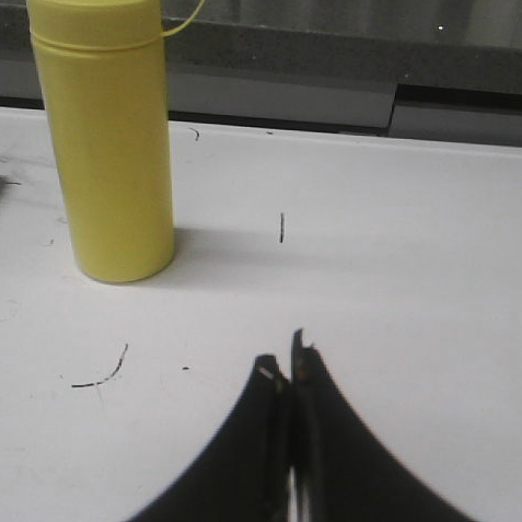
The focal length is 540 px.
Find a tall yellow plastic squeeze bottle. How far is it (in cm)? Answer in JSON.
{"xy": [99, 45], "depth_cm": 24.7}
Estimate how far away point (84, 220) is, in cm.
30.5
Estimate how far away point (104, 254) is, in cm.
31.9
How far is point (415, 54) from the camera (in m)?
0.469
